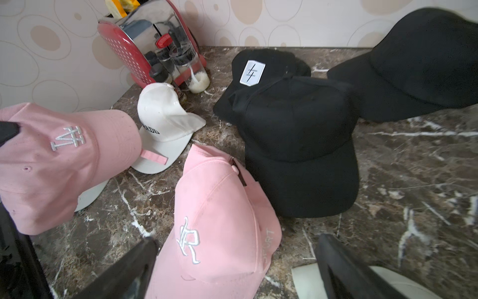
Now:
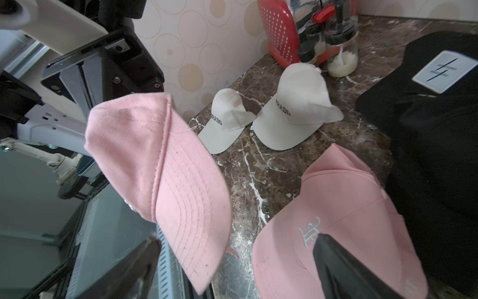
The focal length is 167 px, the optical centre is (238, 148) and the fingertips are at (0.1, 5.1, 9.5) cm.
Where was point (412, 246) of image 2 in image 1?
[268, 201]
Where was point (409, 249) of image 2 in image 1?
[266, 205]
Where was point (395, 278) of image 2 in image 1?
[254, 233]
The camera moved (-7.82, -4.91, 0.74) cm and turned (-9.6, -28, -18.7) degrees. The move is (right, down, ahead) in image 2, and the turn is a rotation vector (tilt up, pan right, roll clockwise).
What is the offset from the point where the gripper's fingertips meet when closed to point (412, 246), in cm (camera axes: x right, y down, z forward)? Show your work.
Match in image 1: (268, 201)
Lens distortion: small
Without the rotation = (268, 201) rotated by (9.6, 28, 18.7) degrees = (344, 202)
Shift in x = 344 - 412 = -68 px
Pixels from centre = 344 - 238 = 106 px
Depth = (focal length * move right - pixels from centre * move ahead) / shift = (167 * (-7.82) - 106 * 0.74) / (-68) = (-1305.94 - 78.44) / (-68) = -1384.38 / (-68) = 20.4 cm
Right of the camera ≈ 21.4 cm
Down from the camera ≈ 11.2 cm
From the fingertips = (right, down, depth) - fingertips = (21.4, 11.2, 20.4) - (0.1, 5.1, 9.5) = (21.3, 6.1, 10.9) cm
Between the fingers? no
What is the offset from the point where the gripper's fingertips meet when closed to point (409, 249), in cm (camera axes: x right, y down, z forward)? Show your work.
Match in image 1: (266, 205)
Lens distortion: small
Without the rotation = (266, 205) rotated by (9.6, 28, 18.7) degrees = (340, 204)
Shift in x = 340 - 409 = -69 px
Pixels from centre = 340 - 238 = 102 px
Depth = (focal length * move right - pixels from centre * move ahead) / shift = (167 * (-7.82) - 102 * 0.74) / (-69) = (-1305.94 - 75.48) / (-69) = -1381.42 / (-69) = 20.0 cm
Right of the camera ≈ 20.6 cm
Down from the camera ≈ 11.3 cm
From the fingertips = (right, down, depth) - fingertips = (20.6, 11.3, 20.0) - (0.1, 5.1, 9.5) = (20.5, 6.2, 10.5) cm
Between the fingers? no
